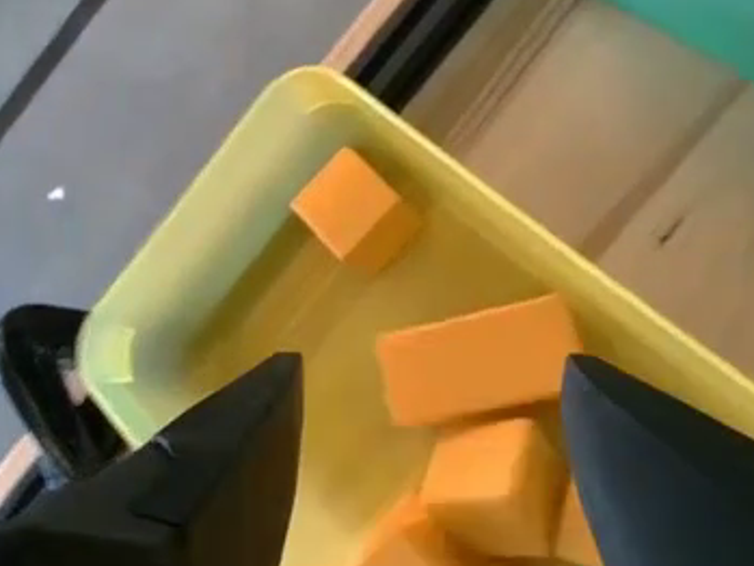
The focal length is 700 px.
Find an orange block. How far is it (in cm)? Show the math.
Location: (469, 366)
Edge pixels: (385, 385), (577, 341)
Apparent span = sqrt((577 - 385)**2 + (385 - 341)**2) = 197 px
Physical span ~ 5.9 cm
Depth = focal length * physical span / apparent span = 700 * 5.9 / 197 = 21.0 cm
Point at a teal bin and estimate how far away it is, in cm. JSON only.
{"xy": [752, 9], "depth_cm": 18.3}
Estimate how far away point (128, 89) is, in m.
1.509
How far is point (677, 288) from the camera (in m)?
0.224
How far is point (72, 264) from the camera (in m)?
1.465
